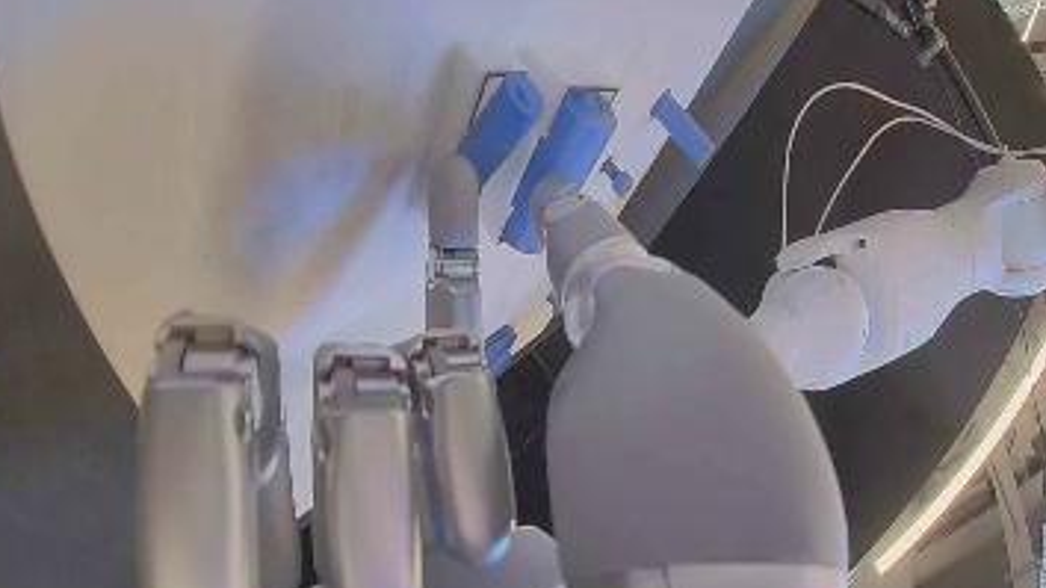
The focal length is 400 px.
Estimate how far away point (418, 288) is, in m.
0.187
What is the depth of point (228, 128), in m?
0.074
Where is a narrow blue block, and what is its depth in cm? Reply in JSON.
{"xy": [515, 107], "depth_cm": 11.7}
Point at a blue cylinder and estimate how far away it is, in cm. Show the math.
Location: (586, 122)
Edge pixels: (531, 156), (579, 184)
Size in pixels = sqrt((579 - 531)^2 + (184 - 156)^2) = 56 px
Actual size: about 2.1 cm
Depth = focal length * actual size / size in pixels = 400 * 2.1 / 56 = 15.0 cm
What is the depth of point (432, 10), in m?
0.092
